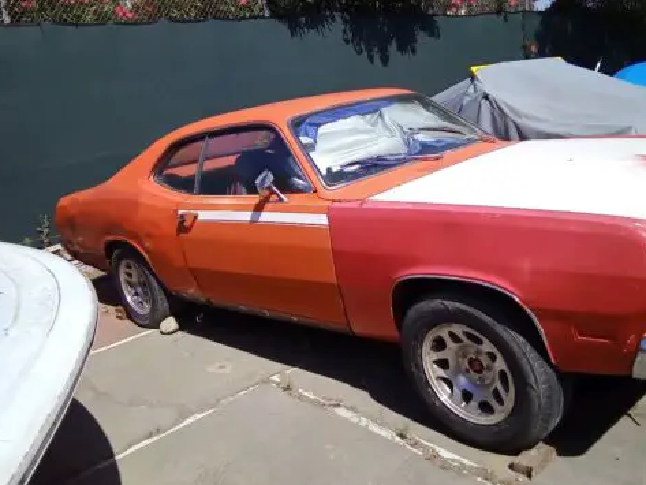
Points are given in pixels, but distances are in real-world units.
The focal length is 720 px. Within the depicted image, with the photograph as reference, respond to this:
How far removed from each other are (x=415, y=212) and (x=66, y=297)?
146cm

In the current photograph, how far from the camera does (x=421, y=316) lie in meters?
3.11

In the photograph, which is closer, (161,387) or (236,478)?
(236,478)

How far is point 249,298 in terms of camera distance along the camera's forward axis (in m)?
4.11

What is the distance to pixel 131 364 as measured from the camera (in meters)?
4.67

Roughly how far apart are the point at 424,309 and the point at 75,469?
1808mm

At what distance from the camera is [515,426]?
295 cm

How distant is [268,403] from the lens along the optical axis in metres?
3.87

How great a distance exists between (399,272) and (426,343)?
1.12ft

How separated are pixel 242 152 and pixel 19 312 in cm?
183

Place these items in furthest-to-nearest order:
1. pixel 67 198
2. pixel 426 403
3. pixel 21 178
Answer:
pixel 21 178, pixel 67 198, pixel 426 403

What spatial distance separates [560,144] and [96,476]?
3010 mm

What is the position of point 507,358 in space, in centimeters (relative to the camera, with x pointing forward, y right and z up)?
(287, 74, -47)

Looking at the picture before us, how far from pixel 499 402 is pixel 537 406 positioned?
0.21 m

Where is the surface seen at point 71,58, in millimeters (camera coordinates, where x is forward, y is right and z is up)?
(7276, -2483, 1828)

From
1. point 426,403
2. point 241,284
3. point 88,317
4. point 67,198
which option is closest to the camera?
point 88,317

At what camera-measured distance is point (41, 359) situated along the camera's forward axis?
2333 millimetres

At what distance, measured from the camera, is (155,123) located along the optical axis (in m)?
7.88

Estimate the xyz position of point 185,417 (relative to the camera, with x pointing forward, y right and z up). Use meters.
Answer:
(3.84, -0.72, -0.91)

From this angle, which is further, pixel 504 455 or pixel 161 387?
pixel 161 387

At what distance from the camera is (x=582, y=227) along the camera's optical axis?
2.59 meters

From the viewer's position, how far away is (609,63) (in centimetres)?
1364

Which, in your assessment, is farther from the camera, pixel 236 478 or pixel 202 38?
pixel 202 38
